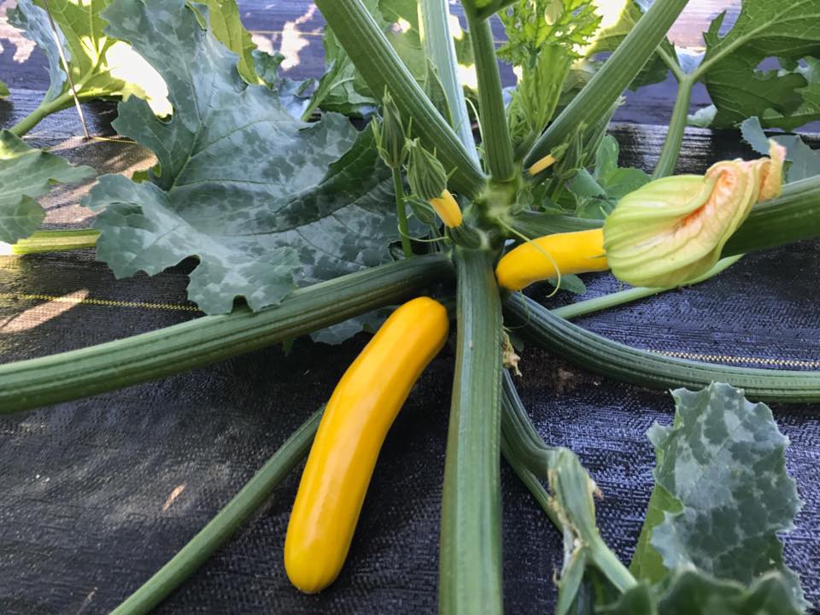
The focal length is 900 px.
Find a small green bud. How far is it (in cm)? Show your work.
Pixel: (390, 134)
Opposite edges: (385, 91), (394, 167)
Span in the image = sqrt((394 - 385)^2 + (167 - 91)^2) = 77 px
True span: about 5.0 cm
Distance from the camera = focal length * true span / span in the image = 900 * 5.0 / 77 = 58.4 cm
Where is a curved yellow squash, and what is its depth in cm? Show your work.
Pixel: (356, 441)
Opposite edges: (295, 584), (420, 297)
Span in the image = sqrt((420 - 295)^2 + (584 - 297)^2) = 313 px
True span: about 21.0 cm
Distance from the camera = focal length * true span / span in the image = 900 * 21.0 / 313 = 60.4 cm
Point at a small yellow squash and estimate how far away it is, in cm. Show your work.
Pixel: (559, 255)
Opposite edges: (495, 273), (603, 244)
Span in the image = sqrt((603 - 495)^2 + (273 - 244)^2) = 112 px
True span: about 7.6 cm
Distance from the camera = focal length * true span / span in the image = 900 * 7.6 / 112 = 61.1 cm
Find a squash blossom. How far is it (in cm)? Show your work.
Pixel: (686, 220)
Opposite edges: (609, 265), (785, 155)
Span in the image = sqrt((785 - 609)^2 + (265 - 155)^2) = 208 px
True span: about 11.5 cm
Distance from the camera = focal length * true span / span in the image = 900 * 11.5 / 208 = 49.8 cm
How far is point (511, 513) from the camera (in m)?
0.63
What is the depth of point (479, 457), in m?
0.53
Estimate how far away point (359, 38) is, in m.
0.60
